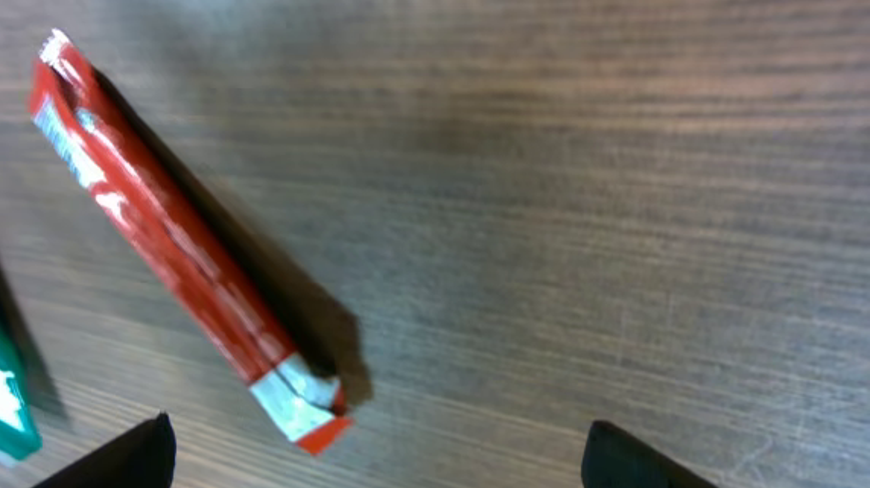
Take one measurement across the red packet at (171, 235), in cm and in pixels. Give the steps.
Actual size ≈ 15.3 cm
Edges: (35, 62), (332, 440)
Apparent size = sqrt((332 - 35)^2 + (440 - 62)^2) = 481 px
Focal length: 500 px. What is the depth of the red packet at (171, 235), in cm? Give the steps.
Depth = focal length * actual size / apparent size = 500 * 15.3 / 481 = 15.9 cm
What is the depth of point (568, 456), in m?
0.143
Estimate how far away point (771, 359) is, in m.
0.110
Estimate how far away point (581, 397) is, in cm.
13.3
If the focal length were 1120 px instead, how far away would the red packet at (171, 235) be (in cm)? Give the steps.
Depth = focal length * actual size / apparent size = 1120 * 15.3 / 481 = 35.6 cm
